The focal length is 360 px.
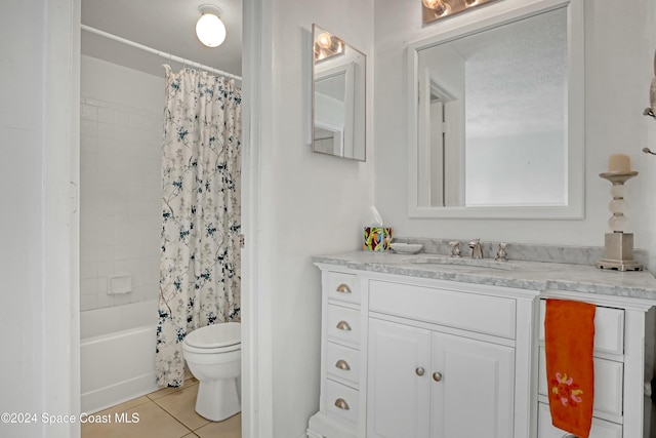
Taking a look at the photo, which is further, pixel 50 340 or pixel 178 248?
pixel 178 248

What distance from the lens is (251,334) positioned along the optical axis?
1564mm

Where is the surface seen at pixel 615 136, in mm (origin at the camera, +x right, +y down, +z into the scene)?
(1177, -336, 1460)

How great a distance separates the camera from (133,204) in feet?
9.45

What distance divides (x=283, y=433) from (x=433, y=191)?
55.4 inches

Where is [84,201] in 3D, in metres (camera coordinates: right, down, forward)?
(-1.79, -0.13, 2.62)

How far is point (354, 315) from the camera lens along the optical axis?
161cm

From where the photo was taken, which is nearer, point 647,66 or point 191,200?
point 647,66

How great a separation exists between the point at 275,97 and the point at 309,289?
3.02 feet

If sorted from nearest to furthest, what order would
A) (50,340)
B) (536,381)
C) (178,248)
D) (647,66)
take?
(50,340) → (536,381) → (647,66) → (178,248)

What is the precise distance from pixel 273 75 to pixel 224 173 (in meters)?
1.19

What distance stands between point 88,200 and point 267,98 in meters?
1.90

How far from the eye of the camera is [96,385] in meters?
2.15

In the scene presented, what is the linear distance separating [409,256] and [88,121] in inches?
99.4

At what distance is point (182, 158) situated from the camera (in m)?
2.41

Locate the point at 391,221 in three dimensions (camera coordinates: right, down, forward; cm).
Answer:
(37, 1, 210)

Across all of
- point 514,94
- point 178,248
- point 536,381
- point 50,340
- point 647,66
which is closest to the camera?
point 50,340

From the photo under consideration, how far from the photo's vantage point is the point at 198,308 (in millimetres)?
2502

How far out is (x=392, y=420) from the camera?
146 centimetres

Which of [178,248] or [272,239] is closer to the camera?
[272,239]

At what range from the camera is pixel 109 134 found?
9.02 ft

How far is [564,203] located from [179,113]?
7.52 ft

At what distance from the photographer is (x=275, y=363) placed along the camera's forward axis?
161cm
